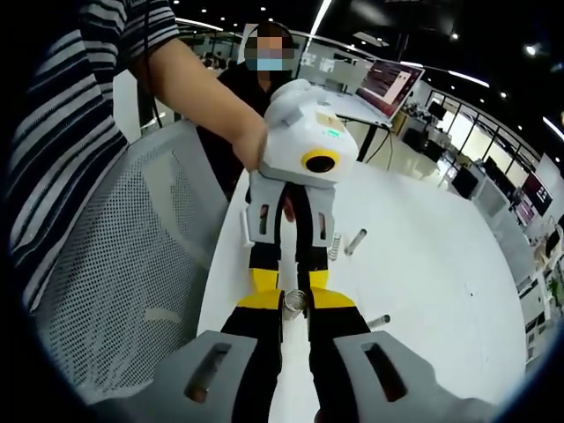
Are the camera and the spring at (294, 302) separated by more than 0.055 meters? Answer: Yes
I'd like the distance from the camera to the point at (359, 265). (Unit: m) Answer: 0.290 meters
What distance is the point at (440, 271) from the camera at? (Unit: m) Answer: 0.307 meters
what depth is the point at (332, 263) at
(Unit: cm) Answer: 28.5 centimeters
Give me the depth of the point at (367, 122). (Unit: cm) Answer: 49.9 centimeters
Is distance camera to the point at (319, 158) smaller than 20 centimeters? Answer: Yes
